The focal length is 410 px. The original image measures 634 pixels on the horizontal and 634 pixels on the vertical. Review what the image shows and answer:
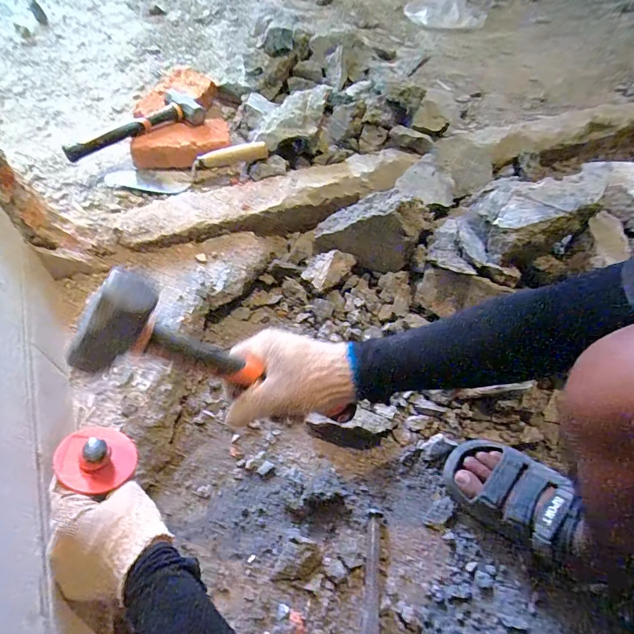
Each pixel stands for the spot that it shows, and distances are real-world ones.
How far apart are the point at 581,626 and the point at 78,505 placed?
623 mm

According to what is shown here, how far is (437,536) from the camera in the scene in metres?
0.580

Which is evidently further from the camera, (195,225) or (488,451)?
(195,225)

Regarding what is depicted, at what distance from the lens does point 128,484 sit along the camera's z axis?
0.431 meters

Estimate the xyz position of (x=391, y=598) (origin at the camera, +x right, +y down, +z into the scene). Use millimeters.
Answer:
(97, 366, 530)

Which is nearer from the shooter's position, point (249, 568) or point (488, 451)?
point (249, 568)

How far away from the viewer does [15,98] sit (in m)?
0.968

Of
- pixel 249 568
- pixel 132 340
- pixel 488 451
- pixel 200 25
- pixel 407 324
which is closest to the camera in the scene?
pixel 132 340

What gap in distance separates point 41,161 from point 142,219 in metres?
0.317

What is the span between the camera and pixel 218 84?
101.1cm

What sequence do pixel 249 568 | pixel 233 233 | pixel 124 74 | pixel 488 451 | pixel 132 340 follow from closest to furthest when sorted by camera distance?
pixel 132 340
pixel 249 568
pixel 488 451
pixel 233 233
pixel 124 74

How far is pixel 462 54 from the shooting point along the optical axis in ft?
4.241

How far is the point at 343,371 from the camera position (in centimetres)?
38.2

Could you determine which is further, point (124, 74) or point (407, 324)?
point (124, 74)

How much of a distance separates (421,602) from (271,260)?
1.945 feet

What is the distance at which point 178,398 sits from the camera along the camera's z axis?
0.632 metres

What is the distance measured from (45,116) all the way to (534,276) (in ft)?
3.614

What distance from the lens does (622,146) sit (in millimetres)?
1040

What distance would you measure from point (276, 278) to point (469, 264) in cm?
35.2

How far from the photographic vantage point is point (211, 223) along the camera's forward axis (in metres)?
0.760

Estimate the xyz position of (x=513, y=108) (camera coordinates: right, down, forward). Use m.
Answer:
(0.521, -0.553, 1.083)

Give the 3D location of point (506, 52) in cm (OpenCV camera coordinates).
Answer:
(58.2, -81.3, 125.3)

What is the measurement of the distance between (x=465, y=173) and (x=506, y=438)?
1.743 feet
